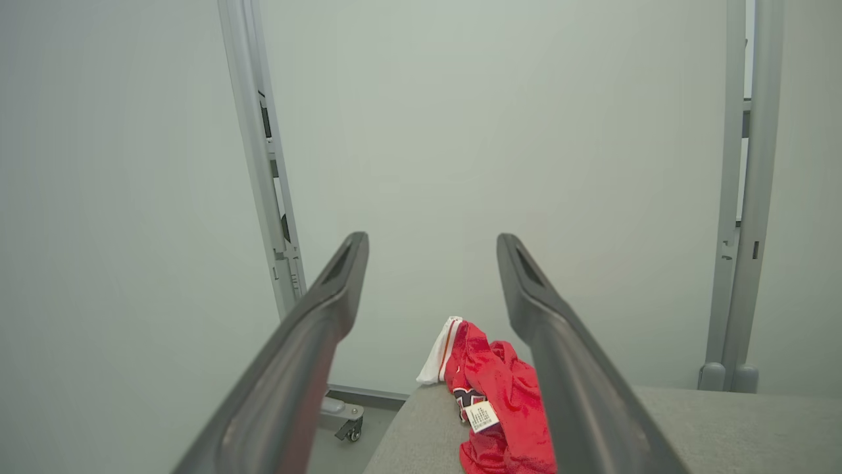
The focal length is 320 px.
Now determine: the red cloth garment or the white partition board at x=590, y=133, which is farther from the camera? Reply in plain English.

The white partition board, it's more distant.

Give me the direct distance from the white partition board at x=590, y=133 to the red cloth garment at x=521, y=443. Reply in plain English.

That's roughly 54.8 centimeters.

